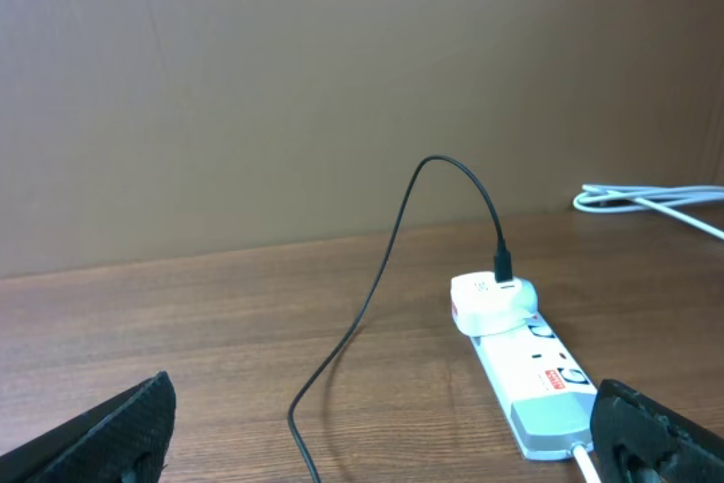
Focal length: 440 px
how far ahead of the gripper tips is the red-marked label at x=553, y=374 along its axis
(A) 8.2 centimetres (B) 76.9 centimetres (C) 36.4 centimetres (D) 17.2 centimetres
(D) 17.2 centimetres
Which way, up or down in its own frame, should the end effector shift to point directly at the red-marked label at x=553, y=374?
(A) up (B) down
(B) down
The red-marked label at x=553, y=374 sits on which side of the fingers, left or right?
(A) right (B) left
(A) right
